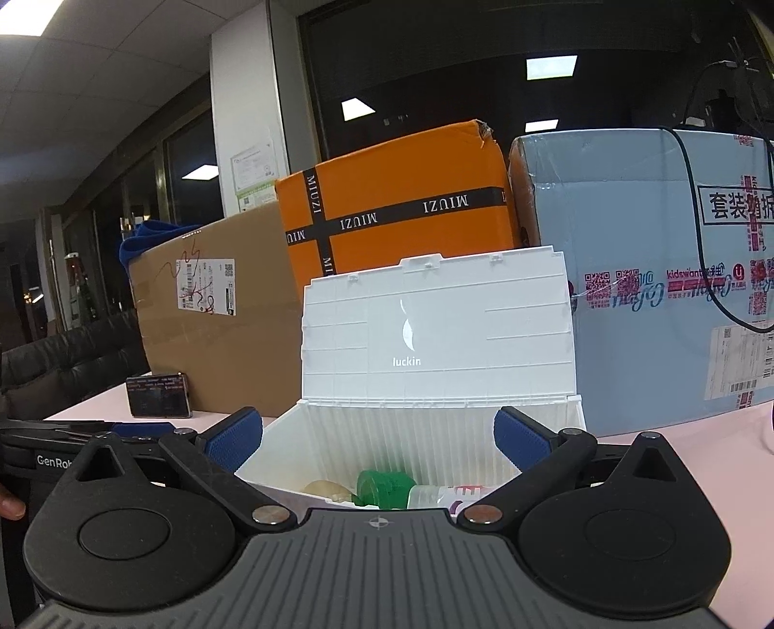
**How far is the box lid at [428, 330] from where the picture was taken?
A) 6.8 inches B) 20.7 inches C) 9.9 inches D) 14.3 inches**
C

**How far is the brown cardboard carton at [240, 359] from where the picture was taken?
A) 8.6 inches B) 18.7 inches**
B

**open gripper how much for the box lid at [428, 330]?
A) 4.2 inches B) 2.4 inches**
A

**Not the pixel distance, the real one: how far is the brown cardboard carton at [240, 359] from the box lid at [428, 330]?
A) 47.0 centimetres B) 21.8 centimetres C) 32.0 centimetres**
C

